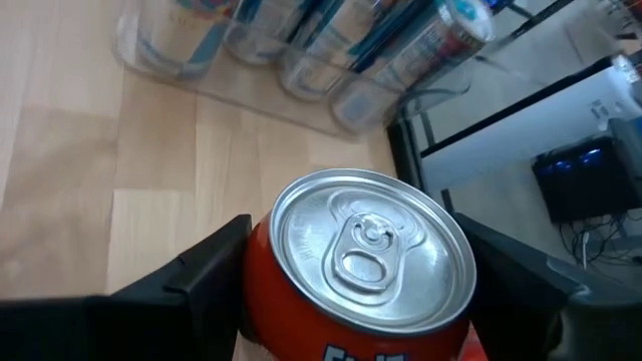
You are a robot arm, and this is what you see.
width of the silver can @ (373, 254) in scene (millimetres) = 51
the silver can @ (373, 254) range from camera (millimetres) = 79
